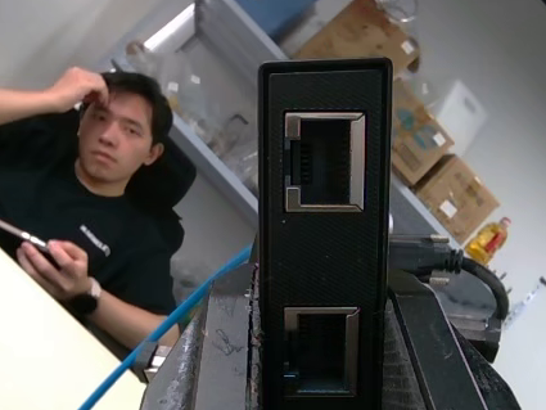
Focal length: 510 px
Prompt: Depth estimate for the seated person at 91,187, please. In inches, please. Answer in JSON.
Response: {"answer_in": 39.7}

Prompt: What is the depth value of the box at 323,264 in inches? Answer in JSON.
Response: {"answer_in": 3.1}

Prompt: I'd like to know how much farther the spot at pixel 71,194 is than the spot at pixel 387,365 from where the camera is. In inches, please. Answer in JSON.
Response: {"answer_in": 35.6}

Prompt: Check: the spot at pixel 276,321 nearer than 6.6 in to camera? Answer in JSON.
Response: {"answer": true}

